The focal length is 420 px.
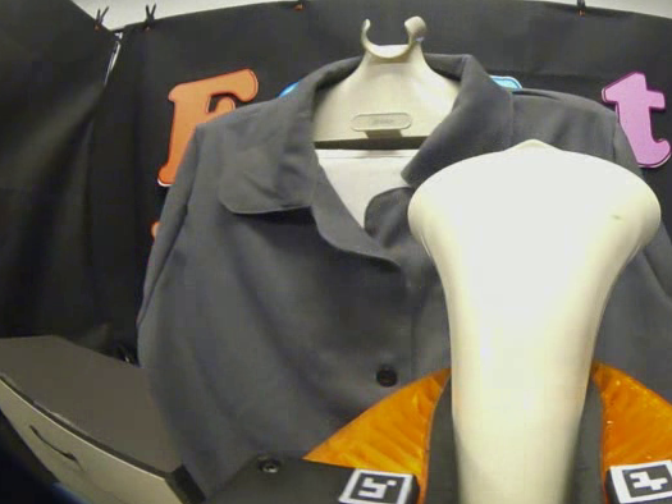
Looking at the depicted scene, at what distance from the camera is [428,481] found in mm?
80

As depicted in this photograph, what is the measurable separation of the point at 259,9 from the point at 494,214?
1.294m

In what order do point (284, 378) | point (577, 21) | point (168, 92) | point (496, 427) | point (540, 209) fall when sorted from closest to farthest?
point (496, 427), point (540, 209), point (284, 378), point (577, 21), point (168, 92)

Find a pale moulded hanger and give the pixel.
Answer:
(385, 91)

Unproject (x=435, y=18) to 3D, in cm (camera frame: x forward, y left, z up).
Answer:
(94.5, -21.6, 71.4)

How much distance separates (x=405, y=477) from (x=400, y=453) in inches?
0.64

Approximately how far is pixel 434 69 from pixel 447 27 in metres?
0.768

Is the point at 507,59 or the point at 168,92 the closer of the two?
the point at 507,59

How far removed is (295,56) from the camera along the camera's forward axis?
102.8 centimetres

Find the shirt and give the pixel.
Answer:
[273,276]

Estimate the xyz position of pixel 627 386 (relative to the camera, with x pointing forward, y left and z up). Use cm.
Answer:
(9.8, -8.0, -5.1)

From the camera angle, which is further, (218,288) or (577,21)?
(577,21)

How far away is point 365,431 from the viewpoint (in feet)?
0.347

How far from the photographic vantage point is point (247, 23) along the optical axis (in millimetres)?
1085

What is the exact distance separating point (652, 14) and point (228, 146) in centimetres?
128.0

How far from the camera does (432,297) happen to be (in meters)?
0.287

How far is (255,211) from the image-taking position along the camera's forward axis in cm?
32.4

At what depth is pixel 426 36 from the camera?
0.941 m

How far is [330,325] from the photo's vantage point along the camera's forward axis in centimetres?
30.3
